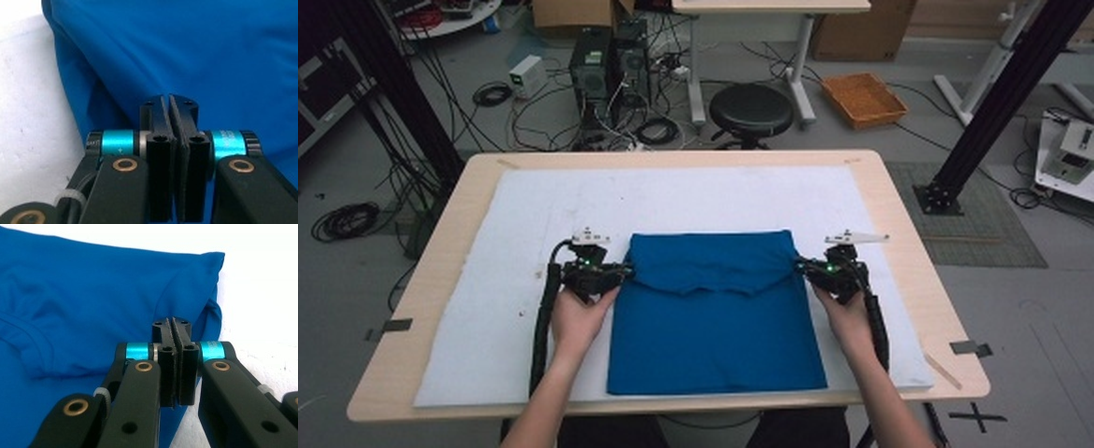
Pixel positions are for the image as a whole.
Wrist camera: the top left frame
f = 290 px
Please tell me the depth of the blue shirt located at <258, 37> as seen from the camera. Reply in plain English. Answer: The distance from the camera to the blue shirt located at <258, 37> is 177 mm.
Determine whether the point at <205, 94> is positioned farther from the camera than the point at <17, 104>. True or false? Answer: True.
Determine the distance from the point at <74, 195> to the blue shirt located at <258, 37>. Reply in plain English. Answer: In the real scene, the point at <74, 195> and the blue shirt located at <258, 37> are separated by 152 mm, point to point.
